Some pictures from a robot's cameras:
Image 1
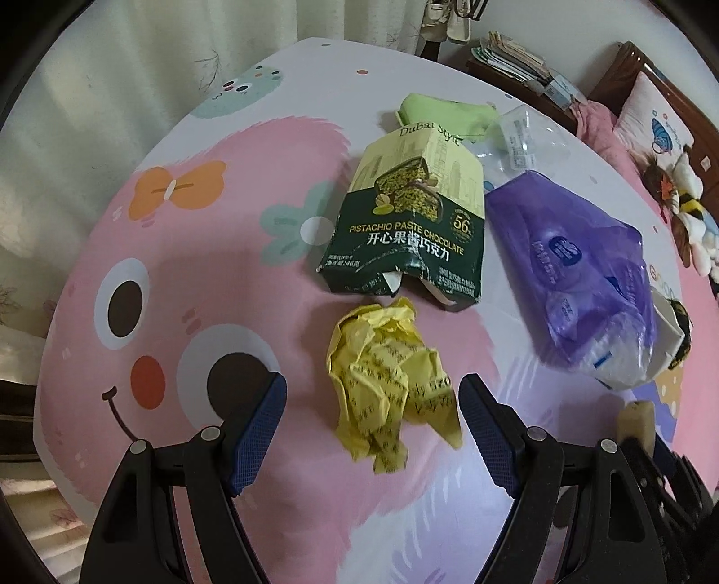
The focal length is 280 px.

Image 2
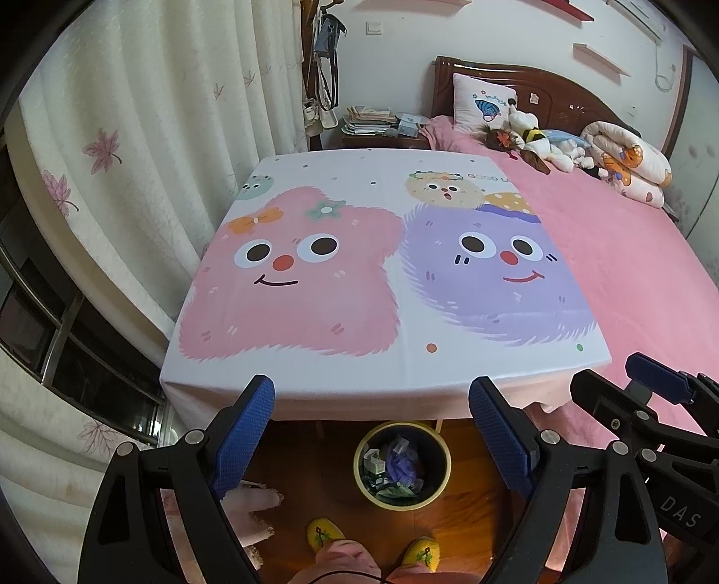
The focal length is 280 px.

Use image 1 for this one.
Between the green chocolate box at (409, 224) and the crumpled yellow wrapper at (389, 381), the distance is seven centimetres.
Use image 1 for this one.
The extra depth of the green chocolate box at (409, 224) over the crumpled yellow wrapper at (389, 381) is two centimetres.
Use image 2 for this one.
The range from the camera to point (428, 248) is forty-five centimetres.
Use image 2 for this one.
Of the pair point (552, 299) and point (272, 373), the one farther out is point (552, 299).
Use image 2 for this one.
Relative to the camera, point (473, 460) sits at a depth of seventy-seven centimetres.
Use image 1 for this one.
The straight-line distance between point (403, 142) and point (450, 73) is twenty-three centimetres.
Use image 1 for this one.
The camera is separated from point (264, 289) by fifteen centimetres.
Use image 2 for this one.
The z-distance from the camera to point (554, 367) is thirty-two centimetres.
